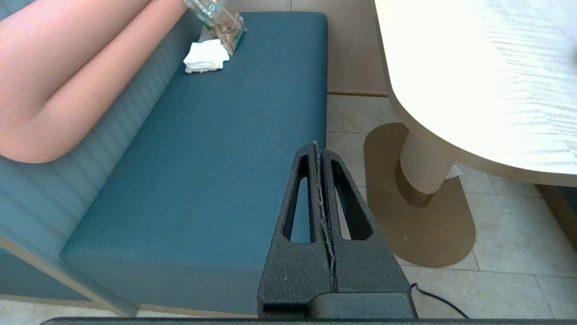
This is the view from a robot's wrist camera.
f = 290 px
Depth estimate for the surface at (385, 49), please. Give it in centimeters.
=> 49.3
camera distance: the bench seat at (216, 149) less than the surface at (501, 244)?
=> yep
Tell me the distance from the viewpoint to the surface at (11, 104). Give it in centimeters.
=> 45.0
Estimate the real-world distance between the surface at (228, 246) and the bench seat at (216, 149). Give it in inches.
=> 10.9
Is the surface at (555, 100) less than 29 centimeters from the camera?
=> nope
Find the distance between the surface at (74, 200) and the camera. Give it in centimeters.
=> 62.7
